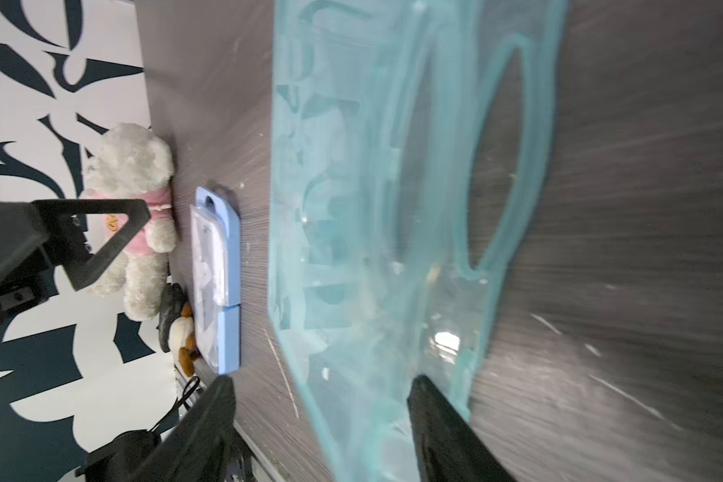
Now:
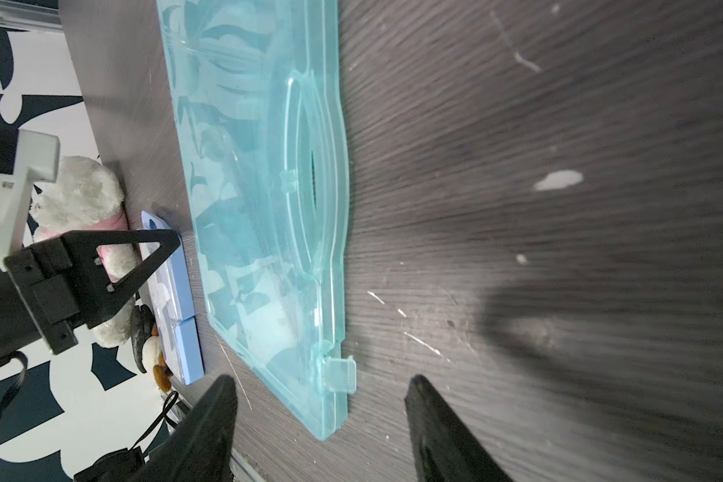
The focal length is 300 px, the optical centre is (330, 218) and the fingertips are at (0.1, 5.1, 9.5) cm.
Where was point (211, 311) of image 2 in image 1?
[272, 302]
